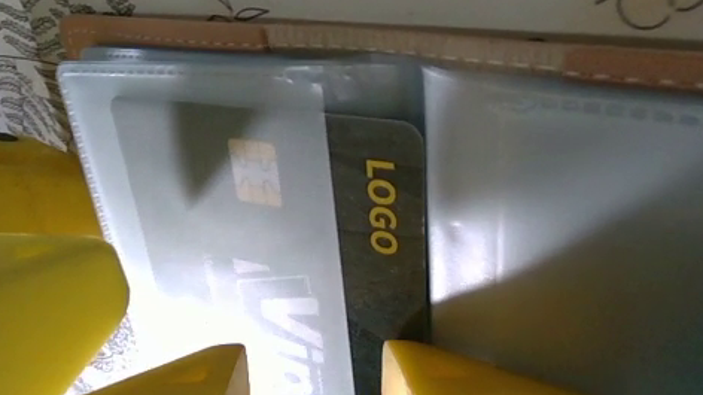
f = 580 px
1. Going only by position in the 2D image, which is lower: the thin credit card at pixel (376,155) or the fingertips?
In the 2D image, the fingertips appear lower than the thin credit card at pixel (376,155).
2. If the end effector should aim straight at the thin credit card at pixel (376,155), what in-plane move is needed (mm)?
Move 8 mm to the right and 38 mm up to align with the thin credit card at pixel (376,155).
